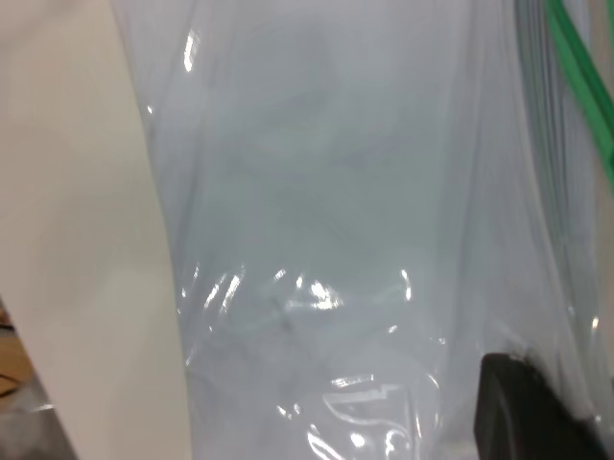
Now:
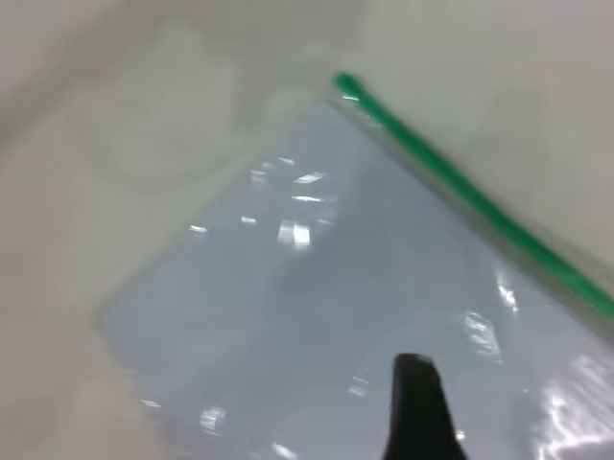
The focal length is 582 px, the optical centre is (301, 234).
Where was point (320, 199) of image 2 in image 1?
out of view
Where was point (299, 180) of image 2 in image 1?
out of view
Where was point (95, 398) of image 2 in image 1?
[143, 219]
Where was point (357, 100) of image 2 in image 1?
out of view
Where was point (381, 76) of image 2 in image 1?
out of view
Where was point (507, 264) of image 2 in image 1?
out of view
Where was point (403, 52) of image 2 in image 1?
out of view
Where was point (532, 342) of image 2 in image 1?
out of view
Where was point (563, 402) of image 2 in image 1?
out of view
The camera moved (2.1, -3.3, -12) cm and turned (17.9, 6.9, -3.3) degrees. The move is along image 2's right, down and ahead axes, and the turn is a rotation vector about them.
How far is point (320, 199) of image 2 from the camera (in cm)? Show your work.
Match in image 1: out of view, so can't triangulate
Depth by eye: about 35.9 cm
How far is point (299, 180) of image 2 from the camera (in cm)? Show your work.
Match in image 1: out of view, so can't triangulate
Depth by eye: about 36.9 cm
